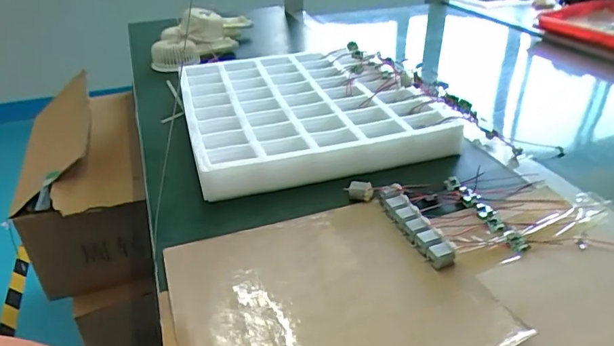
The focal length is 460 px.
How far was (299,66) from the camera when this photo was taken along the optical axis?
0.734 metres

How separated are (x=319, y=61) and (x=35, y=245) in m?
0.807

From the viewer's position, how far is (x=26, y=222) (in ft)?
3.413

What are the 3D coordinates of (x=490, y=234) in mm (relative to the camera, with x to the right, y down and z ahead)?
(173, 58, 438)

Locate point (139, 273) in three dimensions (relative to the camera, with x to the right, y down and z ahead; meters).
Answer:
(-0.381, 0.228, 1.057)

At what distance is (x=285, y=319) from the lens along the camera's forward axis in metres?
0.357

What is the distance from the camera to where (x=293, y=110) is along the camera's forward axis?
584mm

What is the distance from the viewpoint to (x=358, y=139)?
1.692ft

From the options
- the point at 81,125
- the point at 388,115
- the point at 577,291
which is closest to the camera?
the point at 577,291

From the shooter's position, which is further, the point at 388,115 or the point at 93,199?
the point at 93,199

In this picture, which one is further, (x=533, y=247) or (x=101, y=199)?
(x=101, y=199)

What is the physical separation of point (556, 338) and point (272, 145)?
0.325 metres

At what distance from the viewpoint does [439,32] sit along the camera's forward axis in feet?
4.279

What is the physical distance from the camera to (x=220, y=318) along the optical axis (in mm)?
362

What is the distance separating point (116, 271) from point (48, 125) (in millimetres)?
465

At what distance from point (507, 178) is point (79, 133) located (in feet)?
3.443

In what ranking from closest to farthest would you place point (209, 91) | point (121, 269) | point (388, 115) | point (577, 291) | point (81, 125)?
point (577, 291), point (388, 115), point (209, 91), point (121, 269), point (81, 125)

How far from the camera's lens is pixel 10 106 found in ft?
7.478

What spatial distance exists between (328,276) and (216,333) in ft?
0.349

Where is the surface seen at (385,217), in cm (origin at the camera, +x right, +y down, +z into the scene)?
(7.9, 4.4, 46.1)

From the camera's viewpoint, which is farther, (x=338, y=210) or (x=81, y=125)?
(x=81, y=125)

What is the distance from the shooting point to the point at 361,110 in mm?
588

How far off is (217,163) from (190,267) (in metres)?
0.120
